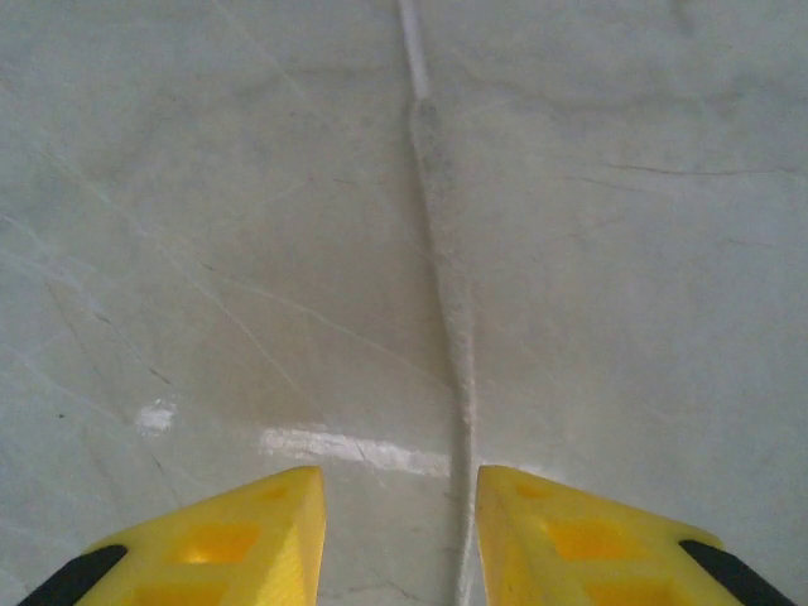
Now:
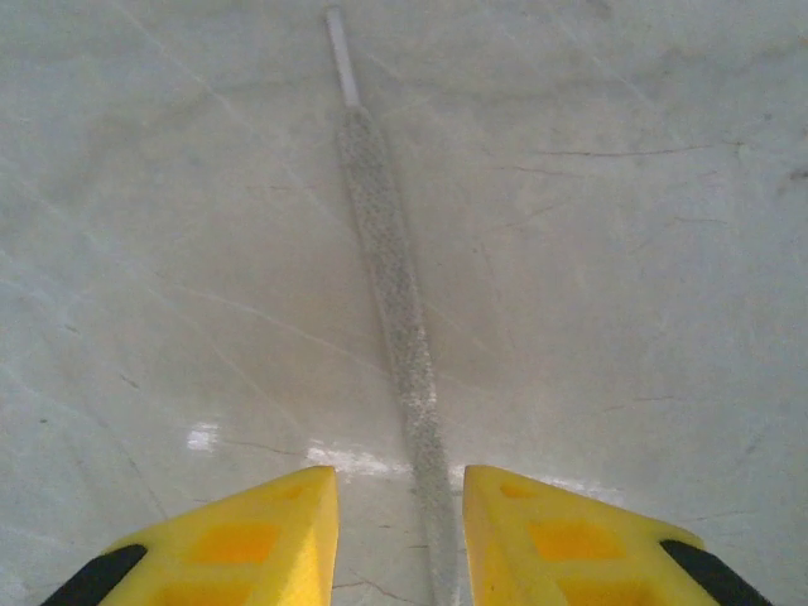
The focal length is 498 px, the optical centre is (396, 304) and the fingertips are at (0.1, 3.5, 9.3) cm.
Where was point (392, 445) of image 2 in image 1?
[431, 450]
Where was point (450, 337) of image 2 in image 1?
[500, 344]
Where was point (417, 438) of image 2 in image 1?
[456, 443]
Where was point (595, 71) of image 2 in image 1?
[671, 87]
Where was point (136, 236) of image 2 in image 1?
[184, 222]
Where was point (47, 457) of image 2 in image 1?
[63, 454]
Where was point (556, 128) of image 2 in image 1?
[627, 142]
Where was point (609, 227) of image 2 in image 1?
[664, 245]
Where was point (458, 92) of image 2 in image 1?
[537, 97]
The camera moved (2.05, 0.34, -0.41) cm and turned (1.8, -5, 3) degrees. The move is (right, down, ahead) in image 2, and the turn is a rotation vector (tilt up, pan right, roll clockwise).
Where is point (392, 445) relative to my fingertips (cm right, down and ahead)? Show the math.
Match in image 1: (431, 450)
Lens distortion: small
With the camera's turn undone = (431, 450) rotated by (-1.8, 5, -3) degrees = (484, 466)
Parallax in x = 484 - 392 = 92 px
Pixels from centre = 484 - 396 = 88 px
Depth = (focal length × move right - pixels from centre × move ahead) / parallax = (498 × 2.05 - 88 × (-0.41)) / 92 = (1020.9 - (-36.08)) / 92 = 1056.98 / 92 = 11.5 cm
Right of the camera = (x - centre x) × depth / focal length = (392 - 396) × 11.5 / 498 = -0.1 cm
Down from the camera = (y - centre y) × depth / focal length = (445 - 304) × 11.5 / 498 = 3.3 cm
Offset = (right, down, depth) - fingertips = (-0.1, 3.3, 11.5) - (0.1, 3.5, 9.3) = (-0.2, -0.2, 2.2) cm
Between the fingers? no
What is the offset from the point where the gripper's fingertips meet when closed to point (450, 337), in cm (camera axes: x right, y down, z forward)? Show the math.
Match in image 1: (500, 344)
Lens distortion: small
With the camera's turn undone = (500, 344) rotated by (-1.8, 5, -3) degrees = (549, 354)
Parallax in x = 549 - 450 = 99 px
Pixels from centre = 549 - 396 = 153 px
Depth = (focal length × move right - pixels from centre × move ahead) / parallax = (498 × 2.05 - 153 × (-0.41)) / 99 = (1020.9 - (-62.73)) / 99 = 1083.63 / 99 = 10.9 cm
Right of the camera = (x - centre x) × depth / focal length = (450 - 396) × 10.9 / 498 = 1.2 cm
Down from the camera = (y - centre y) × depth / focal length = (337 - 304) × 10.9 / 498 = 0.7 cm
Offset = (right, down, depth) - fingertips = (1.2, 0.7, 10.9) - (0.1, 3.5, 9.3) = (1.1, -2.8, 1.6) cm
Between the fingers? no
